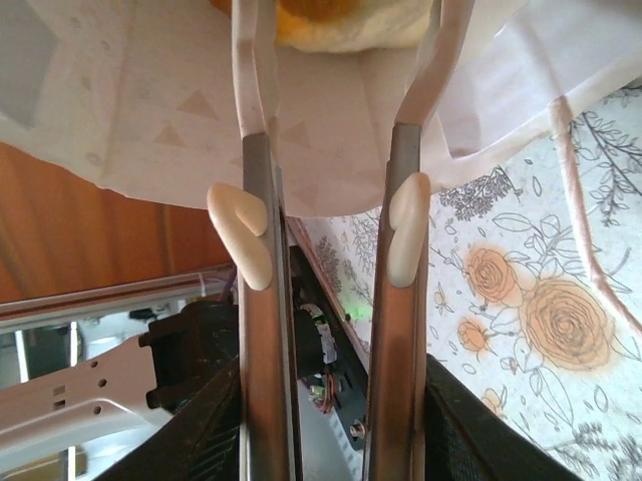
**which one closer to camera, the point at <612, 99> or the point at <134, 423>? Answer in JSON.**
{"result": "point at <612, 99>"}

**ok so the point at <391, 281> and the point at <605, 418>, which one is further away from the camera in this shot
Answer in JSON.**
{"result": "point at <605, 418>"}

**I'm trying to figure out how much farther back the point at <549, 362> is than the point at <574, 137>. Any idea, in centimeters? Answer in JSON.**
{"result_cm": 2.3}

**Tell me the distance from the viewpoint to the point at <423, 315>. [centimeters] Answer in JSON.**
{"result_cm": 7.8}

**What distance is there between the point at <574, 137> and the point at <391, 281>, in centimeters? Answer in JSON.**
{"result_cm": 11.9}

